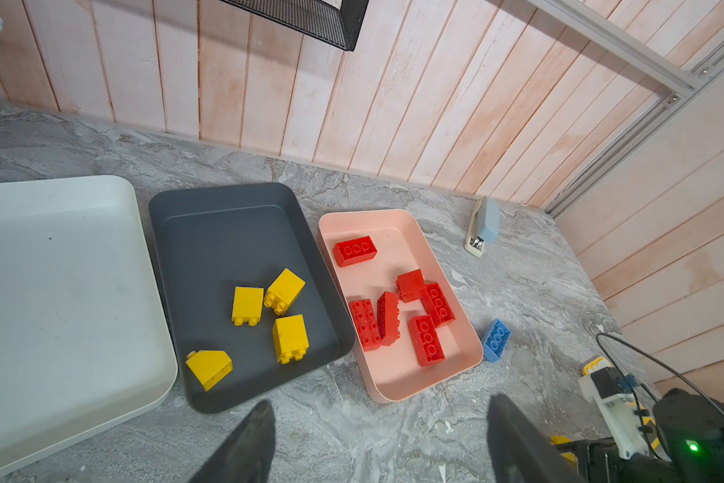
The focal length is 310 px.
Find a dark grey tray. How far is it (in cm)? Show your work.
Pixel: (214, 233)
Edge pixels: (230, 185), (274, 388)
Span in the image = sqrt((274 - 230)^2 + (388 - 185)^2) = 208 px
Physical span ≈ 26.8 cm
Distance = focal length * physical span / span in the image = 310 * 26.8 / 208 = 39.9 cm
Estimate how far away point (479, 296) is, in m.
0.578
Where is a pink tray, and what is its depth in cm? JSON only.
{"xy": [398, 233], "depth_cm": 58.3}
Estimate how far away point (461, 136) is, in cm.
67.7
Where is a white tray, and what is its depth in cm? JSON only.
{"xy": [41, 262], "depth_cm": 33.6}
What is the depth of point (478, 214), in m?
0.672
